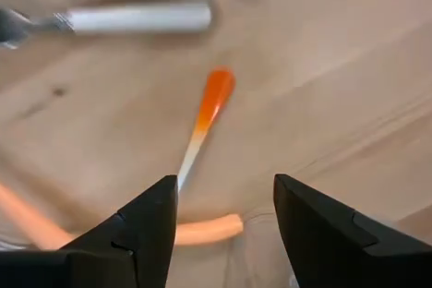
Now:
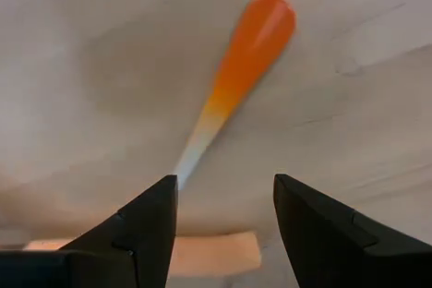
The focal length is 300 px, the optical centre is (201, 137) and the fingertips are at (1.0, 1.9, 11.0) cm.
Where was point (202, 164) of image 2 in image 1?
[195, 166]
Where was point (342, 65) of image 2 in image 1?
[270, 95]
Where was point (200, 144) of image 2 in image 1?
[193, 153]
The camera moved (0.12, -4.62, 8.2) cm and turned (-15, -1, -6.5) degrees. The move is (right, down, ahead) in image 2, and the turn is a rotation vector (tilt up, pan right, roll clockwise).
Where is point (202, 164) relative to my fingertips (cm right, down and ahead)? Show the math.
Match in image 1: (195, 166)
Lens distortion: small
With the camera's turn undone = (195, 166) rotated by (15, 1, 6.5) degrees = (201, 87)
Parallax in y = 87 - 164 = -77 px
Pixels from centre = 87 - 137 = -50 px
Depth = (focal length × move down - pixels from centre × move ahead) / parallax = (300 × (-4.62) - (-50) × 8.2) / (-77) = (-1386 - (-410)) / (-77) = -976 / (-77) = 12.7 cm
Right of the camera = (x - centre x) × depth / focal length = (202 - 201) × 12.7 / 300 = 0.0 cm
Down from the camera = (y - centre y) × depth / focal length = (164 - 137) × 12.7 / 300 = 1.1 cm
Offset = (right, down, depth) - fingertips = (0.0, 1.1, 12.7) - (1.0, 1.9, 11.0) = (-1.0, -0.8, 1.7) cm
Would the fingertips close on that exact spot? no
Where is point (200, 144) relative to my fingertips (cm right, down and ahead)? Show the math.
Match in image 1: (193, 153)
Lens distortion: small
With the camera's turn undone = (193, 153) rotated by (15, 1, 6.5) degrees = (201, 73)
Parallax in y = 73 - 144 = -71 px
Pixels from centre = 73 - 137 = -64 px
Depth = (focal length × move down - pixels from centre × move ahead) / parallax = (300 × (-4.62) - (-64) × 8.2) / (-71) = (-1386 - (-524.8)) / (-71) = -861.2 / (-71) = 12.1 cm
Right of the camera = (x - centre x) × depth / focal length = (200 - 201) × 12.1 / 300 = 0.0 cm
Down from the camera = (y - centre y) × depth / focal length = (144 - 137) × 12.1 / 300 = 0.3 cm
Offset = (right, down, depth) - fingertips = (0.0, 0.3, 12.1) - (1.0, 1.9, 11.0) = (-1.0, -1.6, 1.1) cm
Would the fingertips close on that exact spot? no
